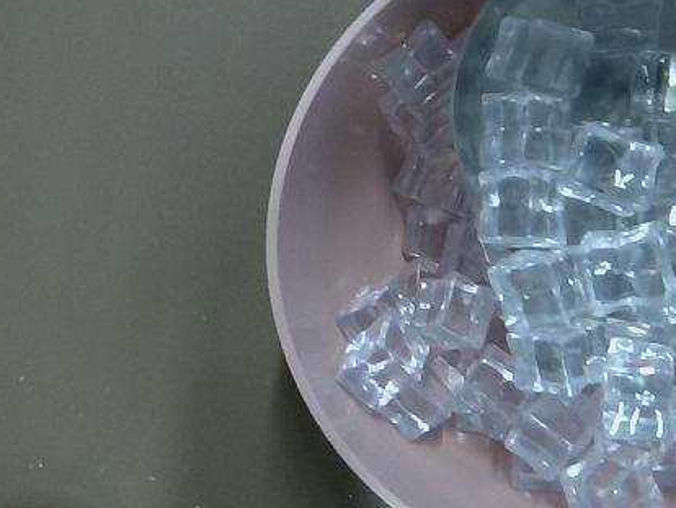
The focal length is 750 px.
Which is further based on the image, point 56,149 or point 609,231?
point 56,149

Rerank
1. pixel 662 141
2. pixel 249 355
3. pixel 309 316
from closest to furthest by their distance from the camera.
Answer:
pixel 662 141, pixel 309 316, pixel 249 355

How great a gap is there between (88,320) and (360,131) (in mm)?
157

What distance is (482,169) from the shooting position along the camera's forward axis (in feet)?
0.779

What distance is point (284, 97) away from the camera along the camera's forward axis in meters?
0.332

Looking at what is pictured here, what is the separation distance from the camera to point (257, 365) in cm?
33.4

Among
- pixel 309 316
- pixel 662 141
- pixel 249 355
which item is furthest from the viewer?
pixel 249 355

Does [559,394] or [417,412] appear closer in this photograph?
[559,394]

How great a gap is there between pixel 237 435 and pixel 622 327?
0.176 metres

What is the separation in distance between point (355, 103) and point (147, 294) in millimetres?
139

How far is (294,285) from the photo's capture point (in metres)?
0.246

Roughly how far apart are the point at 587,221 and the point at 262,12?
17.8 centimetres

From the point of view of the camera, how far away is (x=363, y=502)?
32.9cm

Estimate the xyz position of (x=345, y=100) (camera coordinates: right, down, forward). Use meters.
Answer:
(0.002, -0.051, 0.252)

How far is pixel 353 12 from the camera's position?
1.081 ft

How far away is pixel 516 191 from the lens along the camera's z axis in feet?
0.774

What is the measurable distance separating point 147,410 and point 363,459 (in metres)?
0.139

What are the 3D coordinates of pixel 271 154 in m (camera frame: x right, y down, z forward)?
(-0.029, -0.044, 0.333)

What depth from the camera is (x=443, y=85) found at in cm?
26.2

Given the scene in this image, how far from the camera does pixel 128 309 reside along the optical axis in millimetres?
340

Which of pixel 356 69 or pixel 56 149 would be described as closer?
pixel 356 69

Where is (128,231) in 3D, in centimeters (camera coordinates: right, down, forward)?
(-9.4, -1.0, 34.0)

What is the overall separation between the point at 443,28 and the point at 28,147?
0.199 metres
